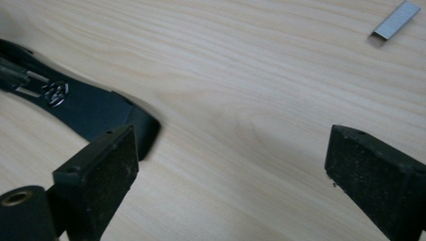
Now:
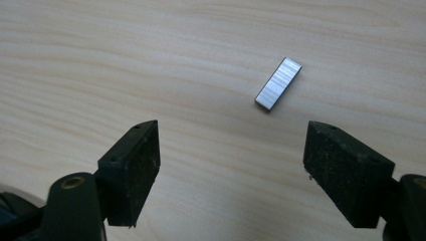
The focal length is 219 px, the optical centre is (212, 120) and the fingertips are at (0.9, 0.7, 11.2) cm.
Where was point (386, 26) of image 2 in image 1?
out of view
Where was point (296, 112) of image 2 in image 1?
[406, 49]
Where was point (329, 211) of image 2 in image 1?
out of view
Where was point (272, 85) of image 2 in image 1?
[387, 25]
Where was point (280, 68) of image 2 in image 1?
[396, 12]
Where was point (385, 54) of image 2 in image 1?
out of view
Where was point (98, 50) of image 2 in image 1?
out of view
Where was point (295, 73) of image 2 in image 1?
[410, 17]
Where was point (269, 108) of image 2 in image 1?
[386, 39]
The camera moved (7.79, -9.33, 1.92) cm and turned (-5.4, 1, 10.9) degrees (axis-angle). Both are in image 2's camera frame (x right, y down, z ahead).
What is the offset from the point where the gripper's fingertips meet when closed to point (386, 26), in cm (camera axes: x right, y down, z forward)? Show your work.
Match in image 1: out of view, so can't triangulate
Estimated depth ≈ 13.7 cm
Right of the camera = (x - centre x) * depth / focal length = (386 - 212) * 13.7 / 219 = 10.9 cm
Down from the camera = (y - centre y) * depth / focal length = (26 - 120) * 13.7 / 219 = -5.9 cm
Offset = (right, down, depth) - fingertips = (10.9, -5.9, 13.7) - (0.9, 0.7, 11.2) = (10.0, -6.6, 2.5) cm
If I closed now, would that point be between the fingertips? no
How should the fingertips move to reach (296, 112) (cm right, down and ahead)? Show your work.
Match in image 1: (406, 49)
Lens distortion: small
Without the rotation = (406, 49) rotated by (5.4, -1, -10.9) degrees = (388, -10)
Parallax in y = -10 - 112 = -122 px
Pixels from centre = -10 - 120 = -130 px
Depth = (focal length * move down - pixels from centre * move ahead) / parallax = (219 * (-9.33) - (-130) * 1.92) / (-122) = (-2043.27 - (-249.6)) / (-122) = -1793.67 / (-122) = 14.7 cm
Right of the camera = (x - centre x) * depth / focal length = (296 - 212) * 14.7 / 219 = 5.6 cm
Down from the camera = (y - centre y) * depth / focal length = (112 - 120) * 14.7 / 219 = -0.5 cm
Offset = (right, down, depth) - fingertips = (5.6, -0.5, 14.7) - (0.9, 0.7, 11.2) = (4.7, -1.2, 3.5) cm
If I closed now, would that point be between the fingertips? no
